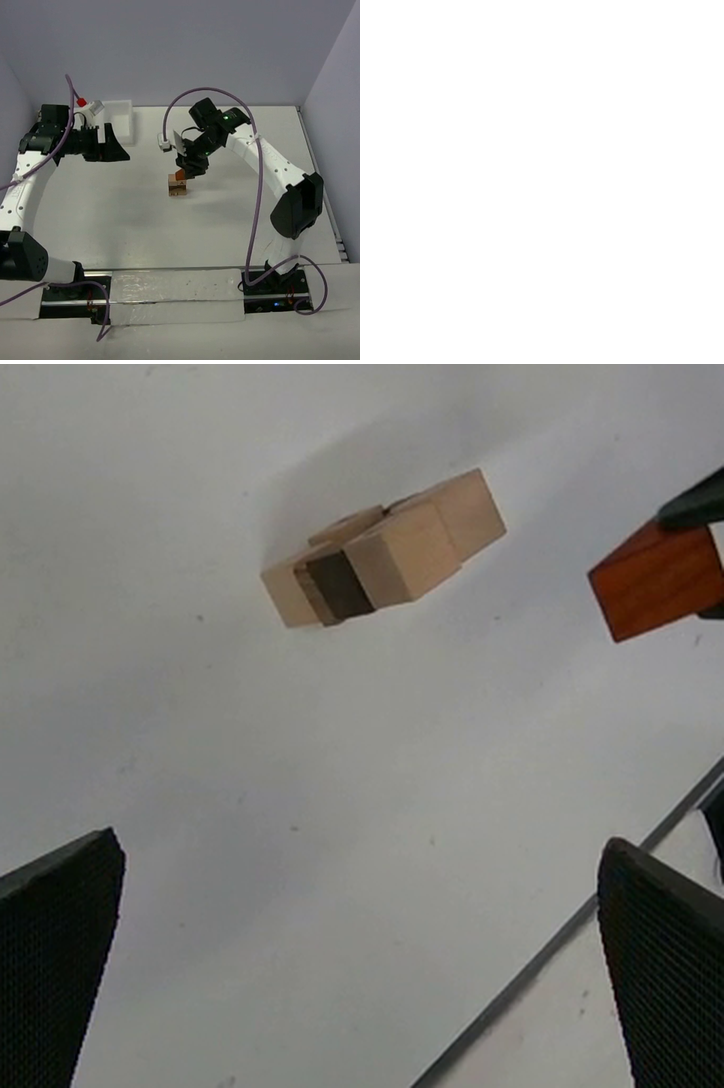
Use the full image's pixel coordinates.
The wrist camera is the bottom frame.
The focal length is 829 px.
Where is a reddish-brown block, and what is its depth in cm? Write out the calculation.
Location: (659, 581)
Edge pixels: (595, 598), (717, 551)
Span in pixels = sqrt((717 - 595)**2 + (598 - 551)**2) = 131 px
True span ~ 4.2 cm
Distance from the camera = focal length * true span / span in pixels = 829 * 4.2 / 131 = 26.6 cm
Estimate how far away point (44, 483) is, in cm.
34.1
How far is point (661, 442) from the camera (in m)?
0.567
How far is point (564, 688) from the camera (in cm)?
52.2
